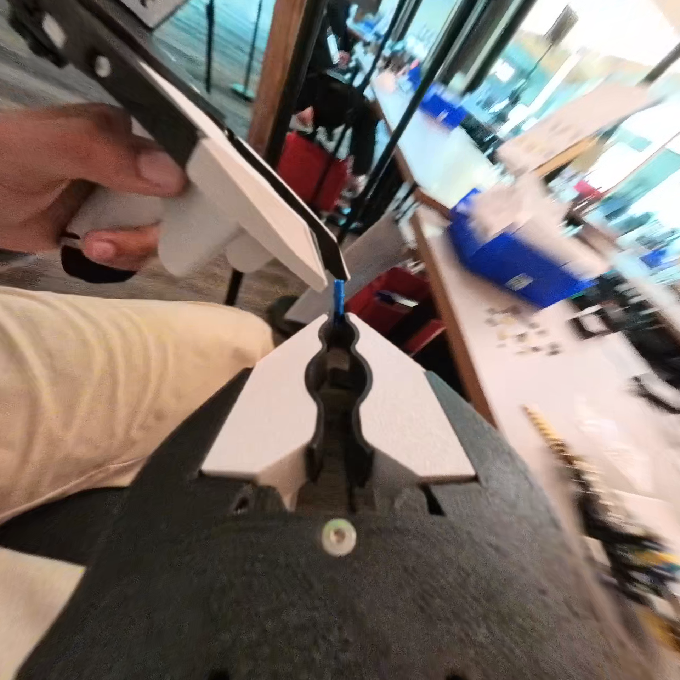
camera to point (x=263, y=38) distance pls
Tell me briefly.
3.43 m.
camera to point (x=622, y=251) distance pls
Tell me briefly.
2.32 m.
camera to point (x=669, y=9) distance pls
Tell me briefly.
4.10 m.
